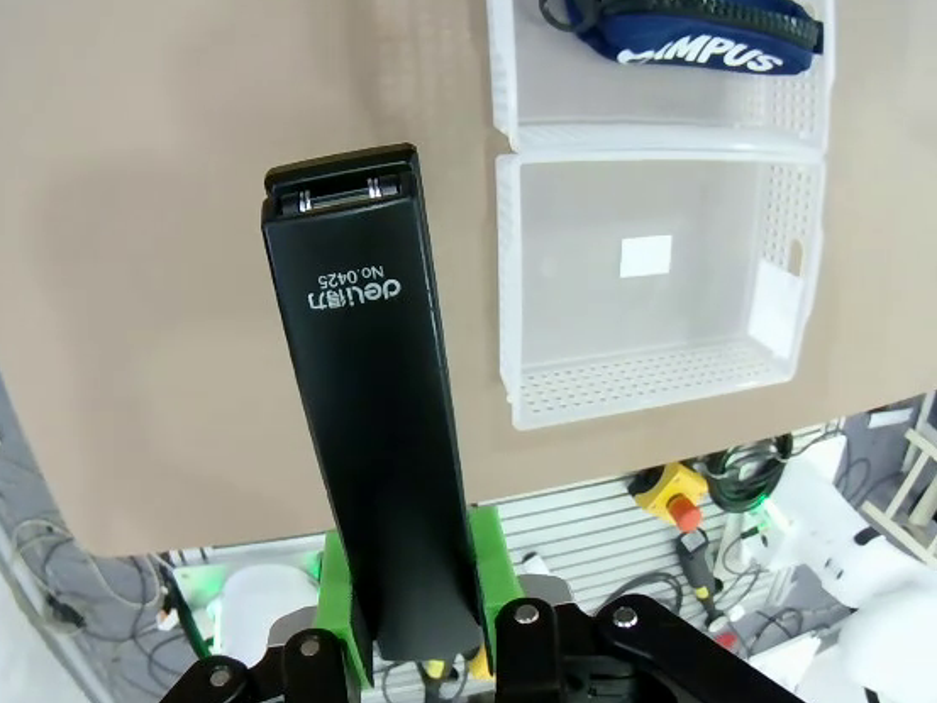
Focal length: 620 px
how far away is the single black stapler seen at (365, 422) from the camera in this shot
Tell me briefly.
0.112 m.
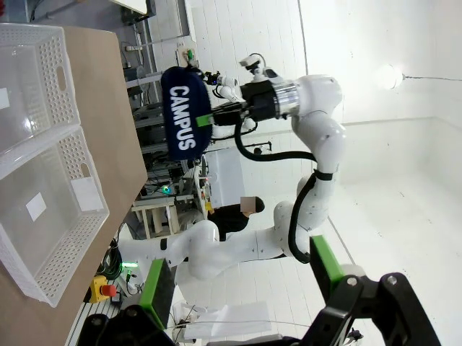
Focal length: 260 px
how far away is the pouch seen at (182, 116) from the camera in this shot
Tell me briefly.
0.548 m.
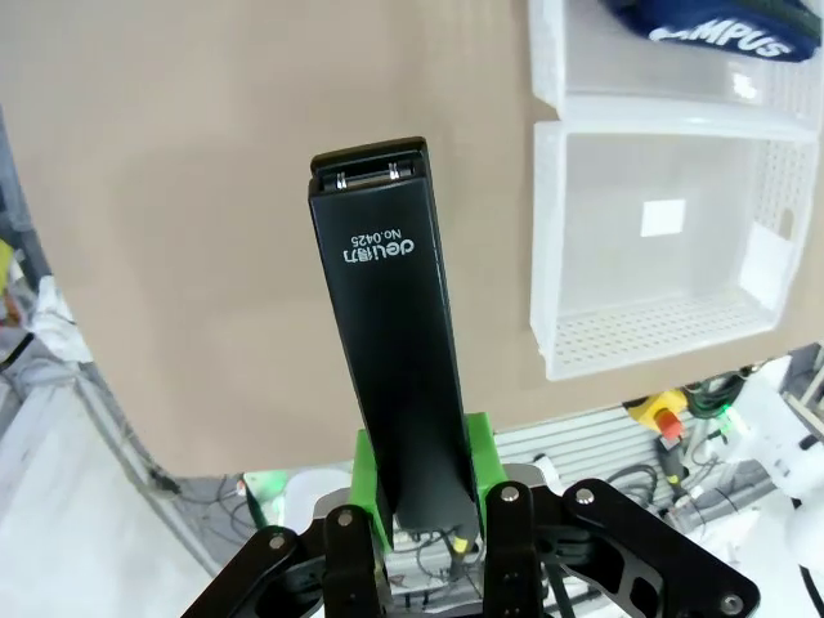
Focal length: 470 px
how far away is the stapler seen at (384, 336) from the camera in this shot
Tell me briefly.
0.111 m.
